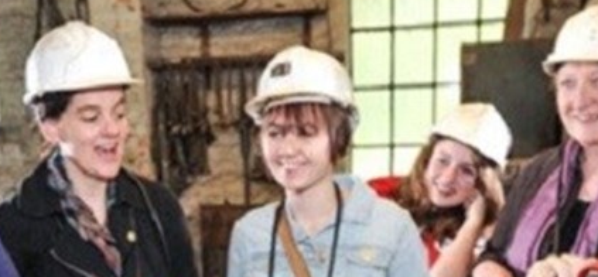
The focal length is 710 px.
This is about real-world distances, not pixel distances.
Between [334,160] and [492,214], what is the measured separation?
1.08 meters

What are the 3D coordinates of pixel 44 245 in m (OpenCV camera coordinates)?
(-0.83, 0.35, 2.28)

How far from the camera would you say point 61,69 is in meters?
2.37

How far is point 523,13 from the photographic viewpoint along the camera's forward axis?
21.0ft

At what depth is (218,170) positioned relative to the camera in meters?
7.30

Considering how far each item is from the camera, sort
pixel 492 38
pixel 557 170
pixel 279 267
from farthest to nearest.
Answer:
pixel 492 38 > pixel 557 170 > pixel 279 267

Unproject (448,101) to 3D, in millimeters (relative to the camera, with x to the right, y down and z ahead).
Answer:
(1486, -379, 7150)

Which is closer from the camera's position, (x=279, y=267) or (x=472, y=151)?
(x=279, y=267)

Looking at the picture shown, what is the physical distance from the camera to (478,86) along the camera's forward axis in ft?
19.0

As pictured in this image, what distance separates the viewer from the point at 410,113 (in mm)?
7237

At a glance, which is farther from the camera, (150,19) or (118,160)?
(150,19)

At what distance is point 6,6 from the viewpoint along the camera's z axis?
7.41 meters

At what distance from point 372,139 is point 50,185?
5255mm

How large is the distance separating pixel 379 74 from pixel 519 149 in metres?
1.88

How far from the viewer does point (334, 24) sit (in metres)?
6.98

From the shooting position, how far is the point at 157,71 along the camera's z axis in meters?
7.05

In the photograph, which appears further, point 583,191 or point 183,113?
point 183,113

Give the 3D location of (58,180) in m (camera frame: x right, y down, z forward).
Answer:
(-0.83, 0.14, 2.38)

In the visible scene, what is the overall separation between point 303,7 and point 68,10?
2.52 m

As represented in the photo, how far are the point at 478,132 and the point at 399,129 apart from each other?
13.3ft

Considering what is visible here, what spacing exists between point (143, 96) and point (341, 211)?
4.91m

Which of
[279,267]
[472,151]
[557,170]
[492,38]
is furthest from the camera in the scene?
[492,38]

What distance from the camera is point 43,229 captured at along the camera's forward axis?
2.29 metres
